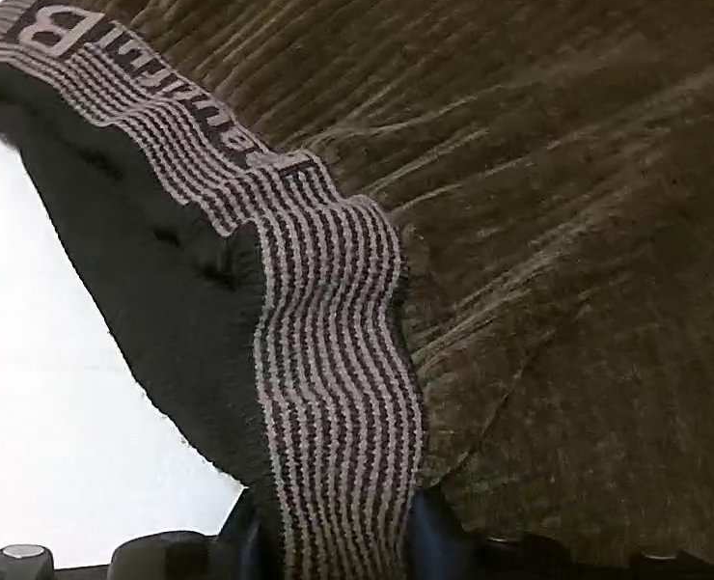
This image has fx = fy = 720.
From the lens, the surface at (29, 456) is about 18.5 cm away.
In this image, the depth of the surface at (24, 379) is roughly 19.3 cm.
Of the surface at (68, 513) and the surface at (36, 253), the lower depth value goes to the surface at (68, 513).
